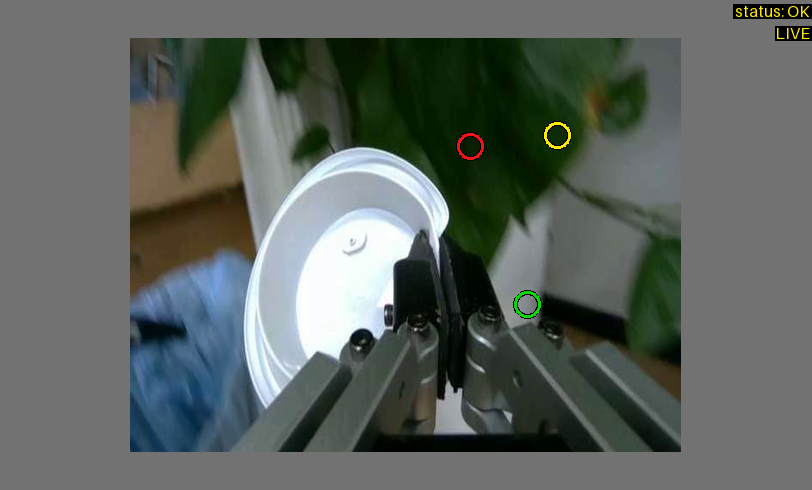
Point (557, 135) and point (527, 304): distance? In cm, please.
30.3cm

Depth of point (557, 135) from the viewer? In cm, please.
18.0cm

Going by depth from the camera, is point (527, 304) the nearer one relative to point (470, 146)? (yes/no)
No

